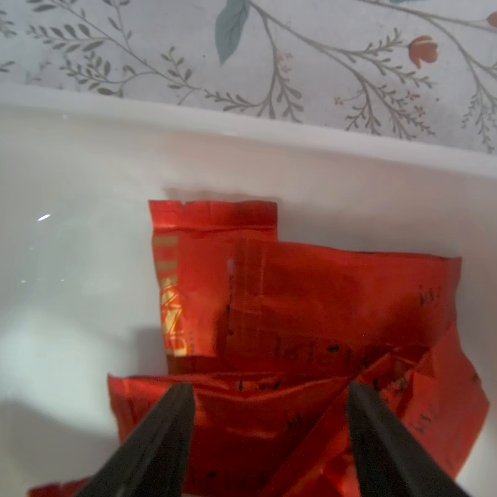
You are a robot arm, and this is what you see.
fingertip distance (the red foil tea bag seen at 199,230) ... 67mm.
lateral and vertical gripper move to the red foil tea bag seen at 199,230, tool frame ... Left by 31mm; up by 40mm.
